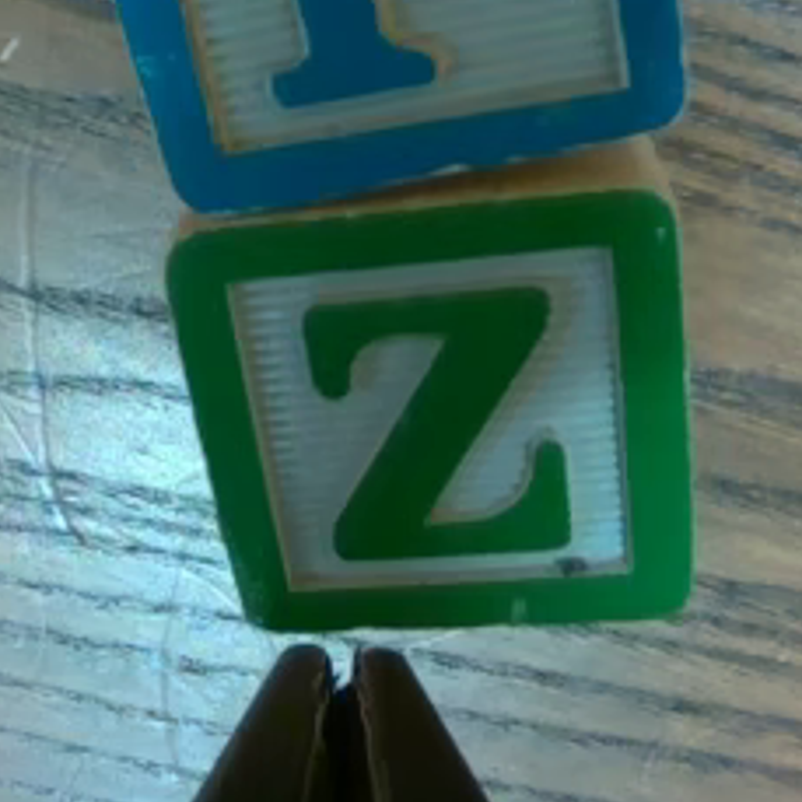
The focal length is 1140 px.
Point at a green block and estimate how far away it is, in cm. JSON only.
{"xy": [436, 348], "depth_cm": 7.2}
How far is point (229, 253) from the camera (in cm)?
7.1
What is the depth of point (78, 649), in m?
0.121
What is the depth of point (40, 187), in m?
0.100
